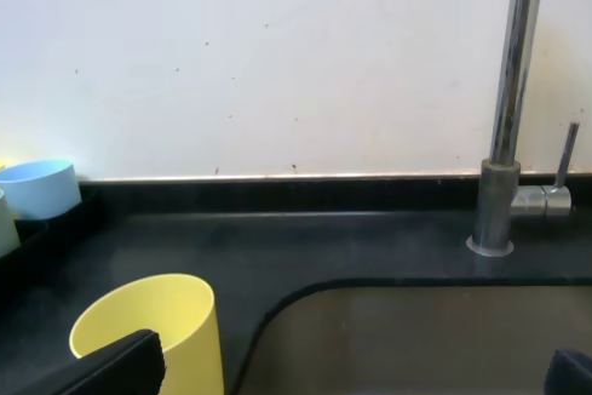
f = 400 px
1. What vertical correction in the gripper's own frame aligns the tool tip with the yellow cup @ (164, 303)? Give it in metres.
down by 0.10 m
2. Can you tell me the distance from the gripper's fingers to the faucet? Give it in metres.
approximately 0.31 m
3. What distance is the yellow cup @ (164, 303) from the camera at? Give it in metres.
approximately 0.27 m
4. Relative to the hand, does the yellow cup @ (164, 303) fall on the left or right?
left
